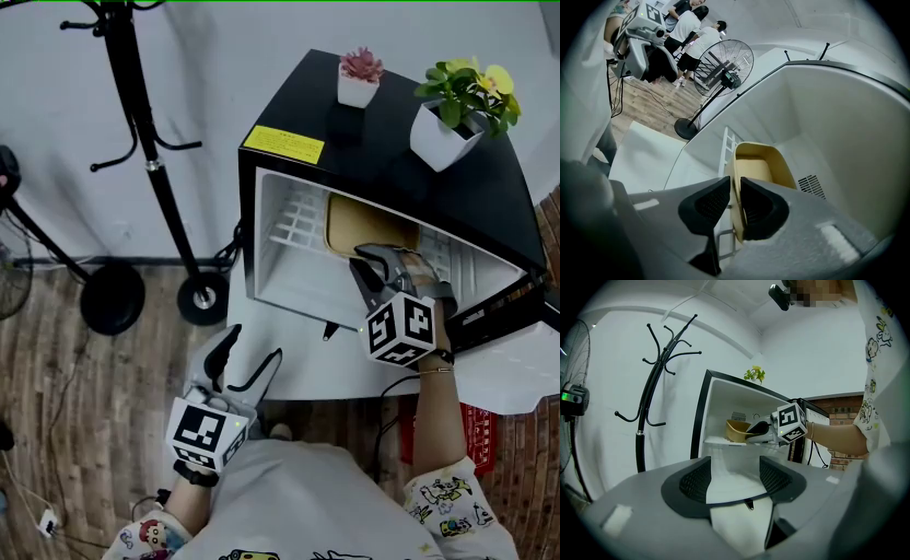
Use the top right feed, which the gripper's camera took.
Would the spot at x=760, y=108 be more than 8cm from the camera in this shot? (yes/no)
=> yes
